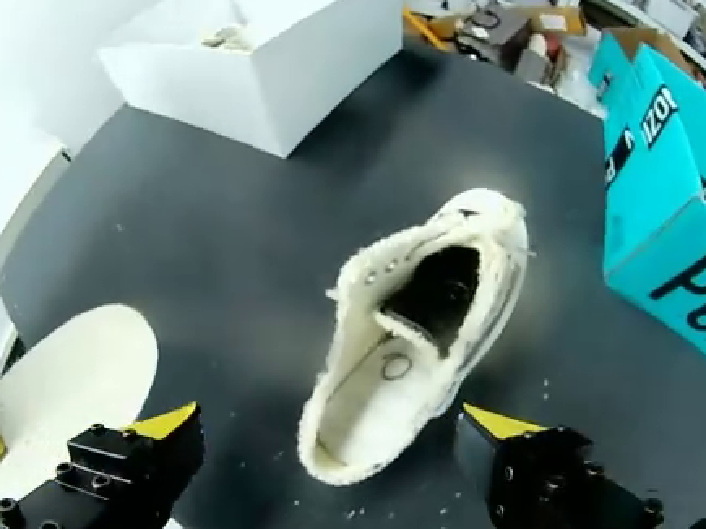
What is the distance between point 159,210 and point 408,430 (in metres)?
0.35

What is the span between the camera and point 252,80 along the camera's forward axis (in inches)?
10.71

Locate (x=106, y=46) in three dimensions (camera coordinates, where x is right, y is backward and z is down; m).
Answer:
(-0.385, -0.361, -0.367)

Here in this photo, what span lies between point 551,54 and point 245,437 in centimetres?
201.2

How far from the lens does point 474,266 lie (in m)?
0.23

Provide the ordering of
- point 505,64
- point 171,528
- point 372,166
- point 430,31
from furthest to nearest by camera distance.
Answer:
point 430,31 → point 505,64 → point 171,528 → point 372,166

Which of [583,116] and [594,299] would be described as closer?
[594,299]

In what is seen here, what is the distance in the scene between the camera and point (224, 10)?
1.681 feet

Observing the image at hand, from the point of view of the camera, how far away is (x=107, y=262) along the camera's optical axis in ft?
1.07

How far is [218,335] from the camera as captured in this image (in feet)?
0.93

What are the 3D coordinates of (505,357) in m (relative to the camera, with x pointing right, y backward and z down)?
(0.129, -0.260, 0.076)

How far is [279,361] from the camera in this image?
0.27 m

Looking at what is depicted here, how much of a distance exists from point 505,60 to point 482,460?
176.3cm

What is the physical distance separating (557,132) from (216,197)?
0.43m

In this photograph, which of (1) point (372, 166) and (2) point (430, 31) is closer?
(1) point (372, 166)

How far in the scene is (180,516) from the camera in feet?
0.69

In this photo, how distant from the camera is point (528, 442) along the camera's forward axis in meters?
0.07
